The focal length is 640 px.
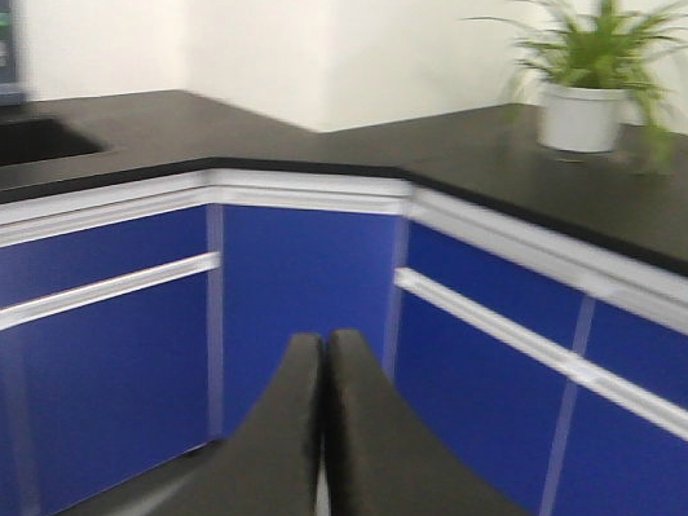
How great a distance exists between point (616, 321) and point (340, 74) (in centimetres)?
78.4

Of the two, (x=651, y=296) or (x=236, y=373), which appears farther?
(x=236, y=373)

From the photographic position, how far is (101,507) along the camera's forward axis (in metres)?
1.409

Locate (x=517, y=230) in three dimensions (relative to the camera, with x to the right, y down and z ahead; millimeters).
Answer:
(277, -44, 1026)

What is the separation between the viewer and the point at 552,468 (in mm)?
1090

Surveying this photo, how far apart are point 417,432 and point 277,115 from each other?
4.850ft

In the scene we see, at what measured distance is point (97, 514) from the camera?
4.573 ft

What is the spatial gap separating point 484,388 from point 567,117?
0.575m

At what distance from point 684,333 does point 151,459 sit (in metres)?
1.084

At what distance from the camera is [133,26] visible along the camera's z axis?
5.848 ft

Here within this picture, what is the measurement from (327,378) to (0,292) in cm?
113.8

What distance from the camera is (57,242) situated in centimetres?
111.2

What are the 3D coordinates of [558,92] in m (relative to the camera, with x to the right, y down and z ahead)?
(0.436, -0.338, 1.301)

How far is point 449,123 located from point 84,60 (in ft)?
3.377

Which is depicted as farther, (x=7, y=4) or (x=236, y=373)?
(x=7, y=4)

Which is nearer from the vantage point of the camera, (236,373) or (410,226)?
(410,226)

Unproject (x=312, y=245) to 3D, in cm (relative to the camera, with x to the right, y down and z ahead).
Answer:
(-6.3, -2.6, 127.5)

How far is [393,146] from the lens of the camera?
1293 mm

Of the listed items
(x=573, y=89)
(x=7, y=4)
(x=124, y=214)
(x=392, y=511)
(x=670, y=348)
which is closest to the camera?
(x=392, y=511)

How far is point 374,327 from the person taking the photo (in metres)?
1.340

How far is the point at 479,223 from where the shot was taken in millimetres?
1078

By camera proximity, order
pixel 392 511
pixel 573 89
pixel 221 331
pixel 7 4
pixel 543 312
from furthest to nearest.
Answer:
1. pixel 7 4
2. pixel 221 331
3. pixel 573 89
4. pixel 543 312
5. pixel 392 511

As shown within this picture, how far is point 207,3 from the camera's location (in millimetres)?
1640
